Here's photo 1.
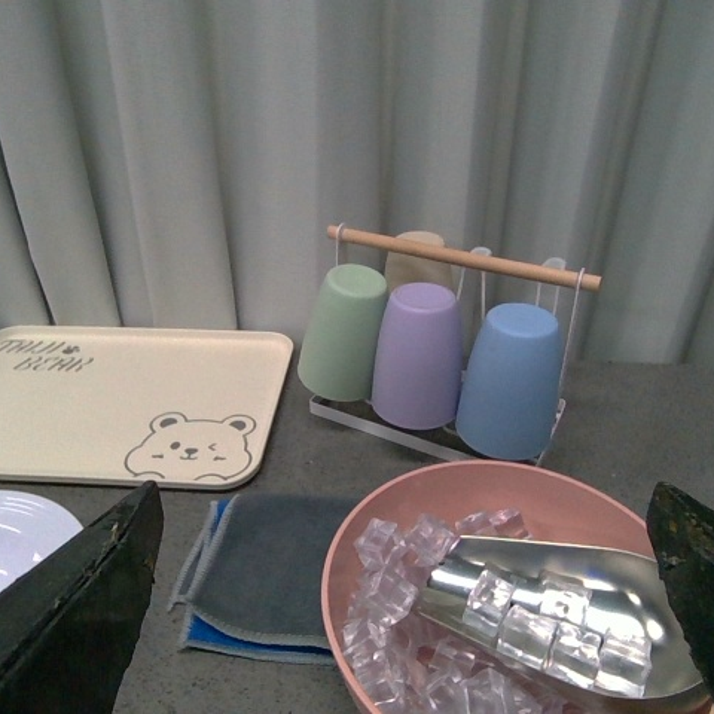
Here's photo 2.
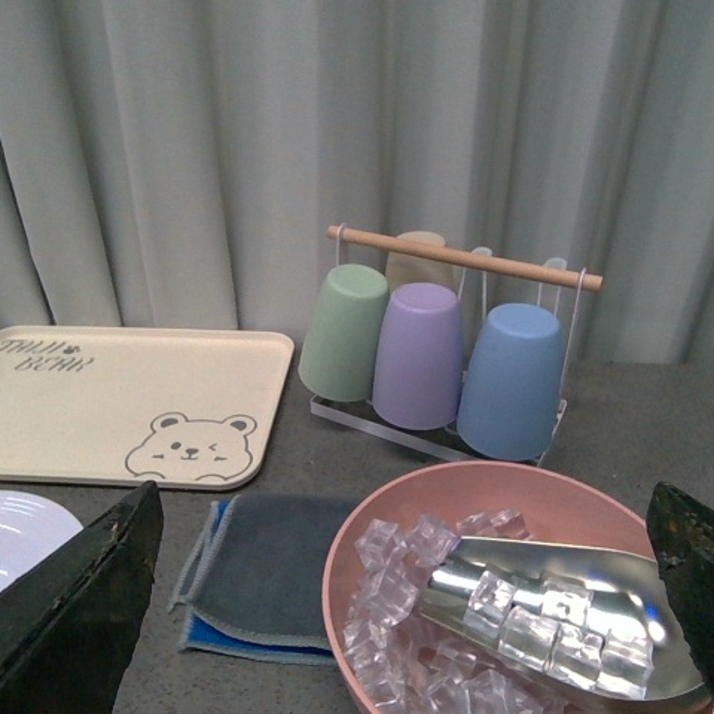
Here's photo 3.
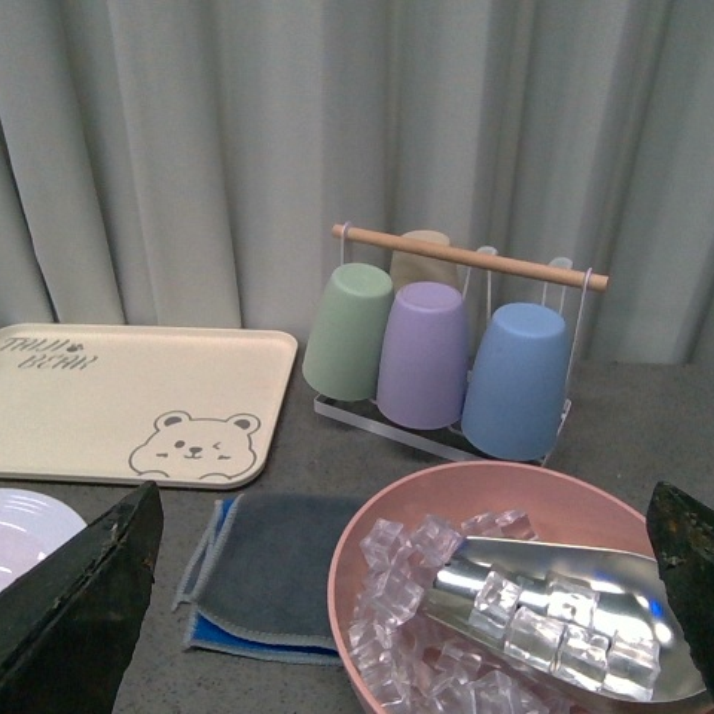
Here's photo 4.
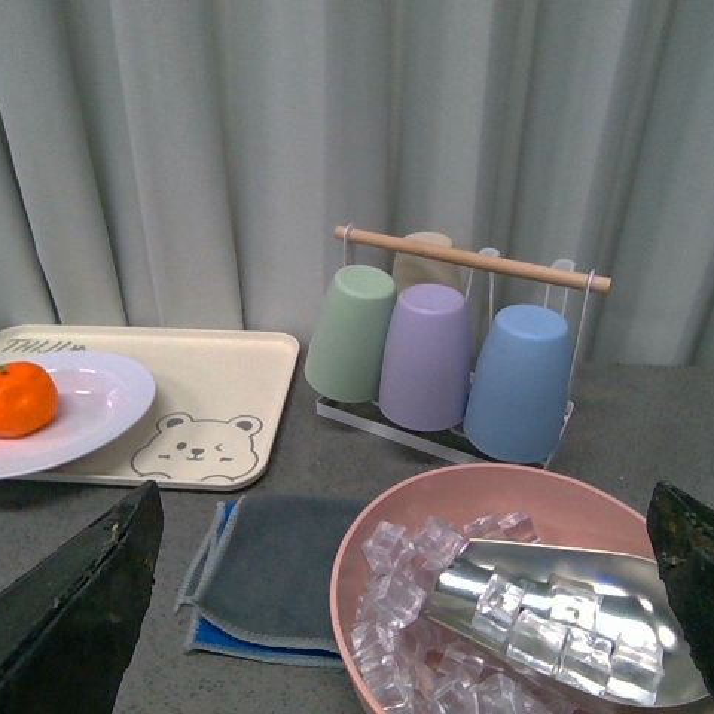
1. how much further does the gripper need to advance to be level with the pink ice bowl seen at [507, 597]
5.4 in.
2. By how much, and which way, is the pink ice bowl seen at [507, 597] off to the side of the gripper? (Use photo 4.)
3.1 in to the right.
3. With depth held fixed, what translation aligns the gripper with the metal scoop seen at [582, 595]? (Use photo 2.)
4.6 in to the right, 7.5 in down.
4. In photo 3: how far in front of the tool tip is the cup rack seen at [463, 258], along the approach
16.7 in.
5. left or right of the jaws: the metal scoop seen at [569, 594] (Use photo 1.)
Right.
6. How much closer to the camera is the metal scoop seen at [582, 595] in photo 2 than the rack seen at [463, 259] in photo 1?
8.4 in.
